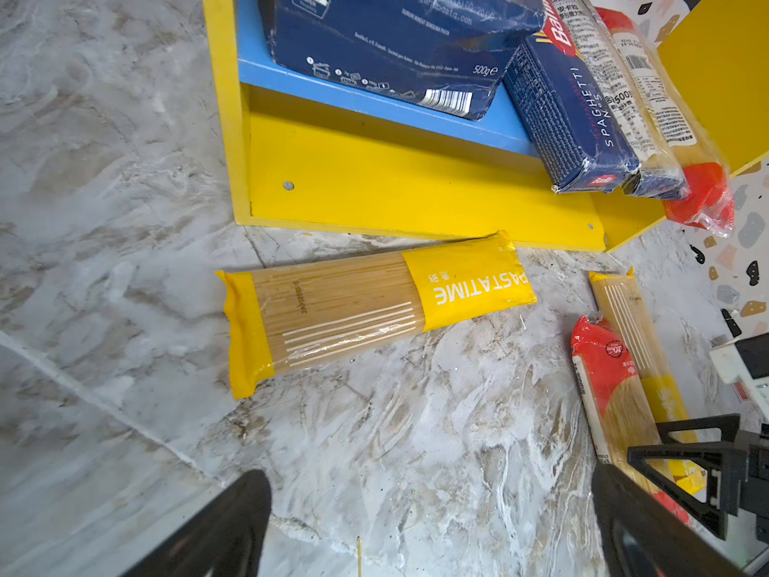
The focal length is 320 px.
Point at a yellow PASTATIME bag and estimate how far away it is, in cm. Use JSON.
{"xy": [372, 309], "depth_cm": 27.7}
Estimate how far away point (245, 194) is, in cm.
25.3
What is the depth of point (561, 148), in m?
0.232
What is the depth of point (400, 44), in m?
0.170
